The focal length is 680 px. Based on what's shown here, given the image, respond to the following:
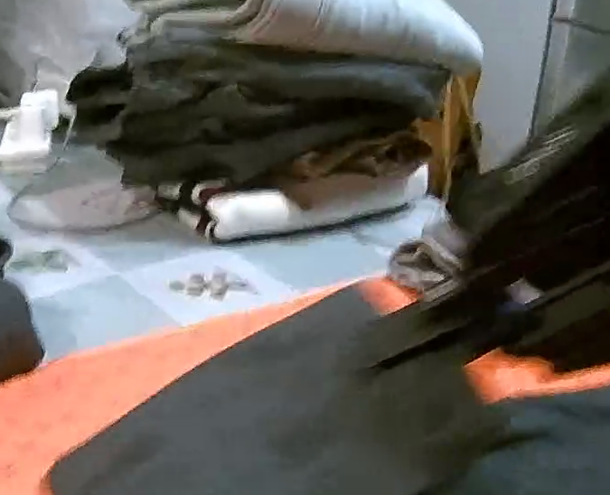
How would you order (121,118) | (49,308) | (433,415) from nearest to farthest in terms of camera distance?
(433,415)
(49,308)
(121,118)

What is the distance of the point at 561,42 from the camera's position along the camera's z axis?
1286 millimetres

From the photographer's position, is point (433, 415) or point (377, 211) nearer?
point (433, 415)

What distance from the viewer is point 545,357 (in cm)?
23.0

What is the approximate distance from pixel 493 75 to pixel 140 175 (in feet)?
3.405

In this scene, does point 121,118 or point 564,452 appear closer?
point 564,452

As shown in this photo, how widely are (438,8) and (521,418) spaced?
1.392 feet

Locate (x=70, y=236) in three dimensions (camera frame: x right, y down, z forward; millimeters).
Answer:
(-202, -14, 570)

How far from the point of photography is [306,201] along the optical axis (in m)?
0.604

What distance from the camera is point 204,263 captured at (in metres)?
0.549

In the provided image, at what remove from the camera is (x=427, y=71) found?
639mm

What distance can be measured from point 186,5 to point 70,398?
35.3 centimetres

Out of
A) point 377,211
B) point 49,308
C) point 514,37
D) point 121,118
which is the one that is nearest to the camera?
point 49,308

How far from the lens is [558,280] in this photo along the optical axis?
0.217 metres

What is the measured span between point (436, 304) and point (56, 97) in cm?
67.1

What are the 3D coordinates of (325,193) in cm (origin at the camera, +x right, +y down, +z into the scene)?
(1.9, -4.9, 61.5)

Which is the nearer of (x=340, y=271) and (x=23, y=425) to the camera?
(x=23, y=425)

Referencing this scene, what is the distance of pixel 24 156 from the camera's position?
0.712m

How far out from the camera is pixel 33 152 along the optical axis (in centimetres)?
71.1

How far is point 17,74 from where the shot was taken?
0.878 m

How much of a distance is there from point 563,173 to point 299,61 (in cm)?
38.4

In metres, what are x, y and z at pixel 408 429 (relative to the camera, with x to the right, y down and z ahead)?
(0.036, 0.060, 0.221)

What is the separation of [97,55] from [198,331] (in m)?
0.502
